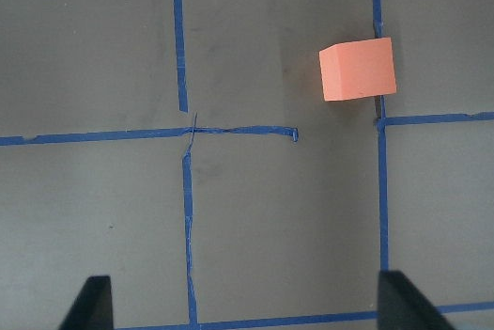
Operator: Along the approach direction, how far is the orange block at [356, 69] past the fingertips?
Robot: Roughly 31.3 centimetres ahead of the tips.
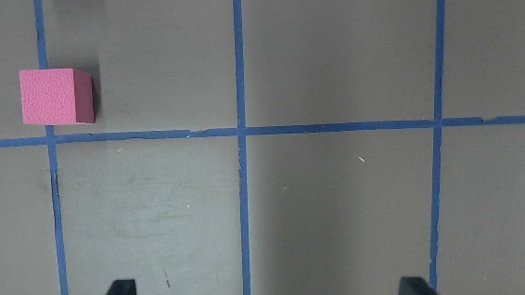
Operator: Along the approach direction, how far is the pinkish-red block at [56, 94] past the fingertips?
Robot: Roughly 33.1 centimetres ahead of the tips.
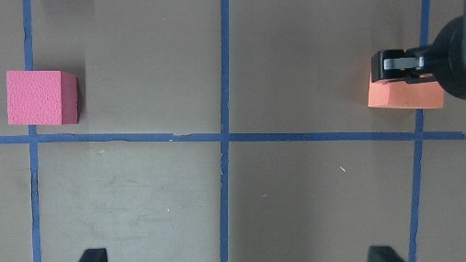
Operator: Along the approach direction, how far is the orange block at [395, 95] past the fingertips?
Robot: Roughly 32.4 centimetres ahead of the tips.
